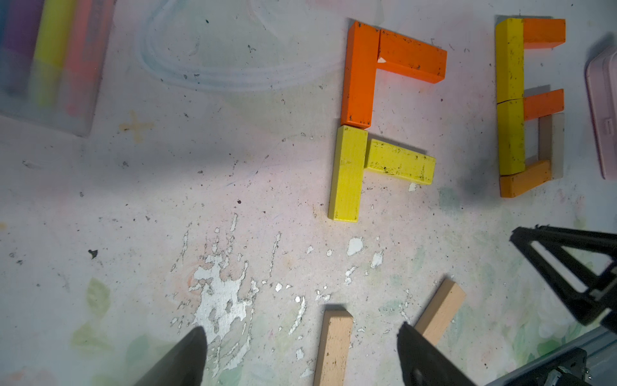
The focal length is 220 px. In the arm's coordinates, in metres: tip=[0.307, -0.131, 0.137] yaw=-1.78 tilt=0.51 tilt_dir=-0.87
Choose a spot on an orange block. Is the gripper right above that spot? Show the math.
Orange block: pixel (410, 58)
Where the gripper would land: (261, 250)
Gap right in the picture ≈ 0.157 m
Gap up in the picture ≈ 0.186 m
Picture right, in the arm's axes = (cos(yaw), sin(yaw)) = (cos(-1.78), sin(-1.78)) = (-0.208, -0.978)
Picture up, in the arm's axes = (-sin(yaw), cos(yaw)) = (0.978, -0.208)
Move = gap right * picture right + gap up * picture up = 0.157 * (-0.208, -0.978) + 0.186 * (0.978, -0.208) = (0.149, -0.192) m
Goal = tip + move = (0.307, -0.131) + (0.149, -0.192) = (0.456, -0.323) m
Length of the move = sqrt(0.149^2 + (-0.192)^2) = 0.243 m
Lined up (within 0.02 m)? 0.243 >= 0.02, so no
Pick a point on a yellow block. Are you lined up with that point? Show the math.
Yellow block: pixel (350, 153)
Where the gripper would land: (261, 250)
Gap right in the picture ≈ 0.088 m
Gap up in the picture ≈ 0.089 m
Picture right, in the arm's axes = (cos(yaw), sin(yaw)) = (cos(-1.78), sin(-1.78)) = (-0.208, -0.978)
Picture up, in the arm's axes = (-sin(yaw), cos(yaw)) = (0.978, -0.208)
Move = gap right * picture right + gap up * picture up = 0.088 * (-0.208, -0.978) + 0.089 * (0.978, -0.208) = (0.069, -0.105) m
Goal = tip + move = (0.307, -0.131) + (0.069, -0.105) = (0.376, -0.236) m
Length of the move = sqrt(0.069^2 + (-0.105)^2) = 0.126 m
Lined up (within 0.02 m)? 0.126 >= 0.02, so no
